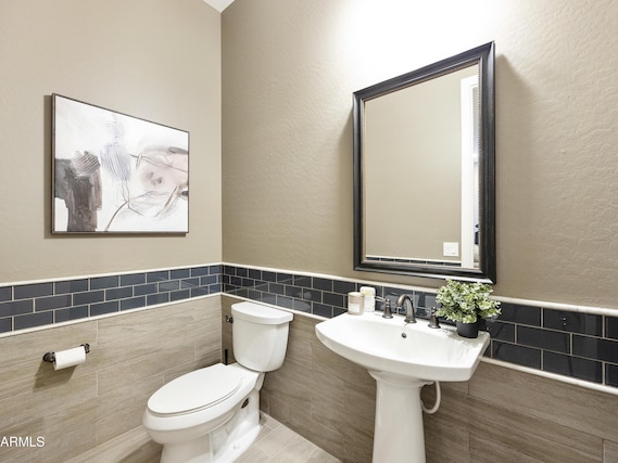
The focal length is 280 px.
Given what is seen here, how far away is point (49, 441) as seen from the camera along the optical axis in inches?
56.1

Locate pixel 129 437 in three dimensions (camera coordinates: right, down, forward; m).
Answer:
(-1.05, 1.21, 1.66)

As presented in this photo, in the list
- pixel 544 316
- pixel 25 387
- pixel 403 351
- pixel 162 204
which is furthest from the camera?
pixel 162 204

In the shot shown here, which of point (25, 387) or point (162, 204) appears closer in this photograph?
point (25, 387)

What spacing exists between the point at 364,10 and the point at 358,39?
135 mm

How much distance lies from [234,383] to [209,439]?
28 centimetres

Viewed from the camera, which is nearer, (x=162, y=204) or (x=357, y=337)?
(x=357, y=337)

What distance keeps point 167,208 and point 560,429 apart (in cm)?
217

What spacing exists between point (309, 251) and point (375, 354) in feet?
2.71

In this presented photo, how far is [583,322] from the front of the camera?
0.89m

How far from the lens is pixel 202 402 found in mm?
1334

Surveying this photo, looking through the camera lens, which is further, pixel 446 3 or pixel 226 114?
pixel 226 114

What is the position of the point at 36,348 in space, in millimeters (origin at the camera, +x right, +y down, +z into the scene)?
(-1341, 576, 1402)

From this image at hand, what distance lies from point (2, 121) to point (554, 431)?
102 inches

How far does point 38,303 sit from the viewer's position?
4.65 feet

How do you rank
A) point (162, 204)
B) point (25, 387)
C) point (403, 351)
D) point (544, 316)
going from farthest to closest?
point (162, 204)
point (25, 387)
point (403, 351)
point (544, 316)

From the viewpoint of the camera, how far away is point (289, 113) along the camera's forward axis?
1738 mm

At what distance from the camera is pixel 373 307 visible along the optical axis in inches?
52.5

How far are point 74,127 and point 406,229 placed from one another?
5.86 feet

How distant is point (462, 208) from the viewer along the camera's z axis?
1.13m

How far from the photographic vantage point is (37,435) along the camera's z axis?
1394 millimetres

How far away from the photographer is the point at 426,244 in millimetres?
1238

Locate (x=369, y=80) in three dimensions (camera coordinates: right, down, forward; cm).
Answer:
(31, -76, 140)
